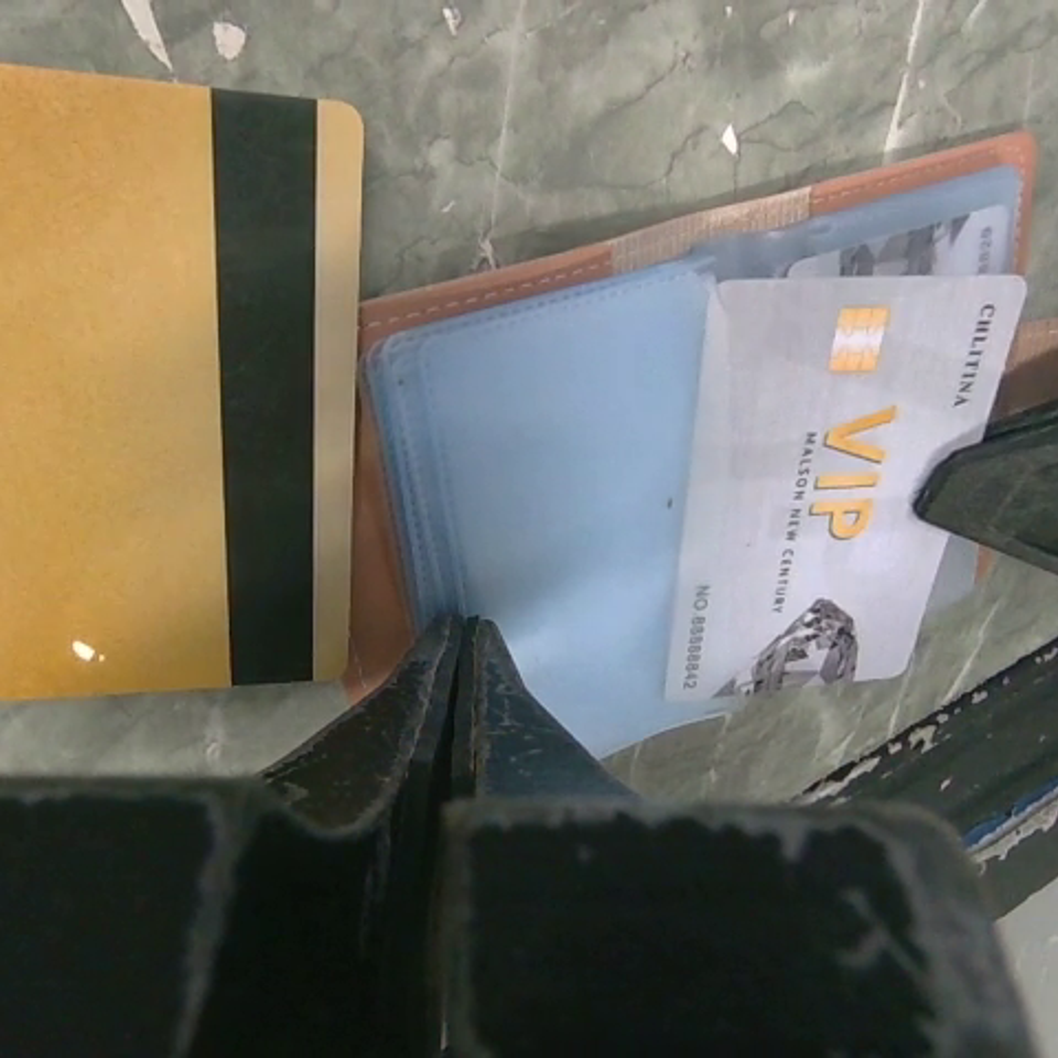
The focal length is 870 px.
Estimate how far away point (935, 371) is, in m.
0.15
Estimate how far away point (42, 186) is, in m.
0.10
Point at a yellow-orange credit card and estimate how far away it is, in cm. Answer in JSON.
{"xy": [137, 247], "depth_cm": 10.9}
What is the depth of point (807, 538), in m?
0.16
